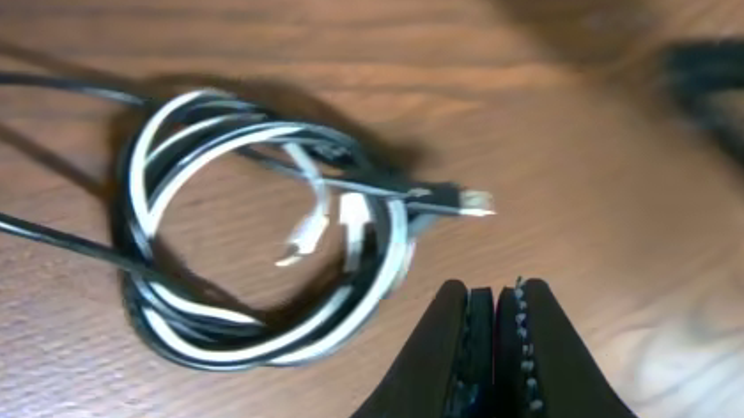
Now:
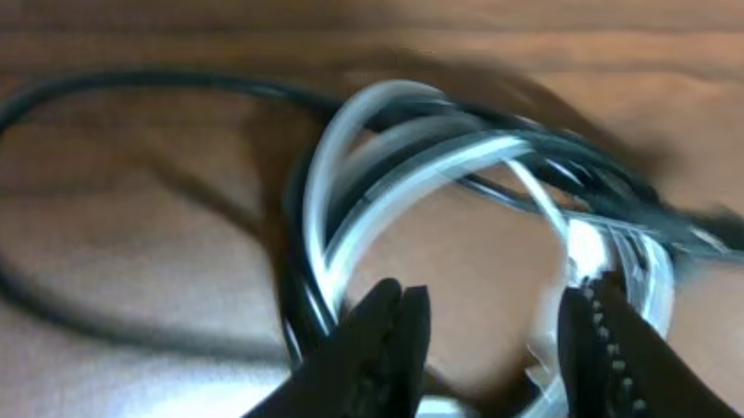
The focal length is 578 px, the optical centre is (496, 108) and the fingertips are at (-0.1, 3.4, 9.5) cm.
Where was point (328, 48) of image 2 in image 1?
[155, 68]
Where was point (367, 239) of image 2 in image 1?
[178, 192]
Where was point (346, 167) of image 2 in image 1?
[163, 145]
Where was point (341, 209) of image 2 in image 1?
[160, 173]
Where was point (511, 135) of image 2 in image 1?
[288, 127]
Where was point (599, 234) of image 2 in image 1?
[357, 198]
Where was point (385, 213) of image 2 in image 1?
[192, 175]
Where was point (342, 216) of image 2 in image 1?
[161, 178]
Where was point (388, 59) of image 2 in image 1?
[203, 77]
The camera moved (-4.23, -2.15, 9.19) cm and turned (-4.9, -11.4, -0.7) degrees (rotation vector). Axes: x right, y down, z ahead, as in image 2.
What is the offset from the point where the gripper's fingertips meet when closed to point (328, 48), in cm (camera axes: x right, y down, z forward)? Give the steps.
Match in image 1: (155, 68)
Lens distortion: small, but the shift is too small to rely on once the turn is undone
Depth by eye ≈ 15.8 cm
Right of the camera = (x - centre x) * depth / focal length = (328 - 496) * 15.8 / 578 = -4.6 cm
Down from the camera = (y - centre y) * depth / focal length = (48 - 108) * 15.8 / 578 = -1.6 cm
Offset = (right, down, depth) - fingertips = (-4.6, -1.6, 15.8) - (-0.1, 3.4, 9.5) = (-4.5, -5.0, 6.3) cm
Would closing now pinch that exact spot? no
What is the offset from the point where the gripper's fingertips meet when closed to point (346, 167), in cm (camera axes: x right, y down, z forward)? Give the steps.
Match in image 1: (163, 145)
Lens distortion: small
Corrected for the turn = (163, 145) rotated by (4.9, 11.4, 0.7) degrees = (302, 91)
Shift in y = 91 - 167 = -76 px
Pixels from centre = 91 - 108 = -17 px
Depth = (focal length * move down - pixels from centre * move ahead) / shift = (578 * (-2.15) - (-17) * 9.19) / (-76) = (-1242.7 - (-156.23)) / (-76) = -1086.47 / (-76) = 14.3 cm
Right of the camera = (x - centre x) * depth / focal length = (346 - 496) * 14.3 / 578 = -3.7 cm
Down from the camera = (y - centre y) * depth / focal length = (167 - 108) * 14.3 / 578 = 1.5 cm
Offset = (right, down, depth) - fingertips = (-3.7, 1.5, 14.3) - (-0.1, 3.4, 9.5) = (-3.6, -1.9, 4.8) cm
Would closing now pinch that exact spot? no
